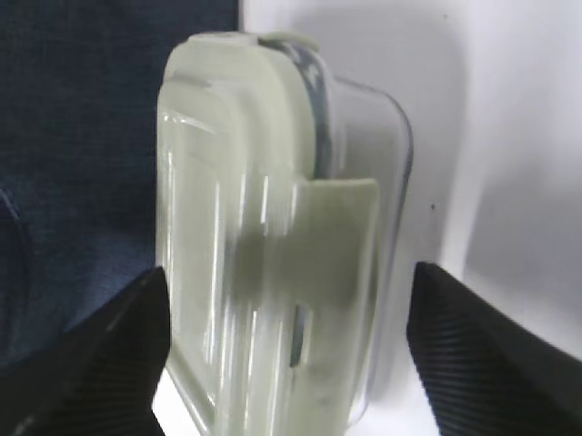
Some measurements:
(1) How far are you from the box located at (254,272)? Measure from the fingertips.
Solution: Distance is 1 centimetre.
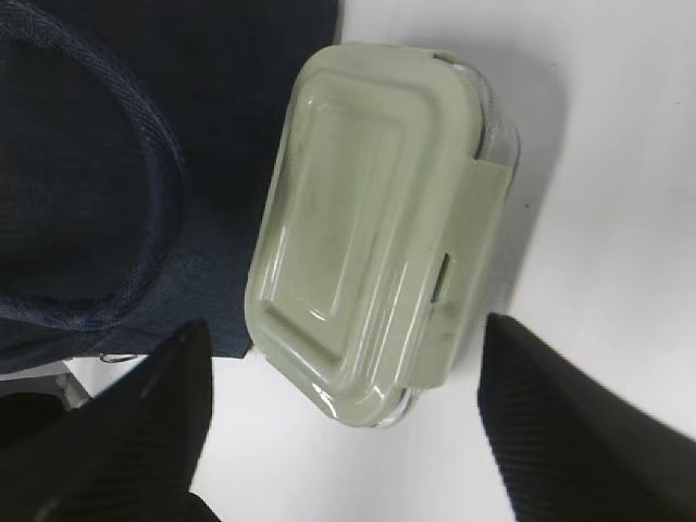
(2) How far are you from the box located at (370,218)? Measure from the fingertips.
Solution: Distance is 8 centimetres.
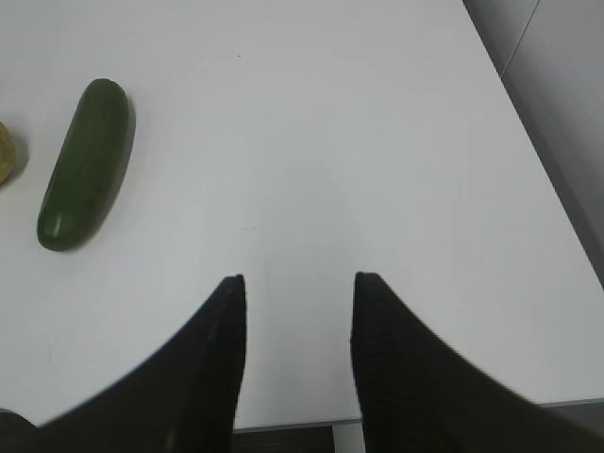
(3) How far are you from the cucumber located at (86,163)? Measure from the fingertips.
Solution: Distance is 32 centimetres.
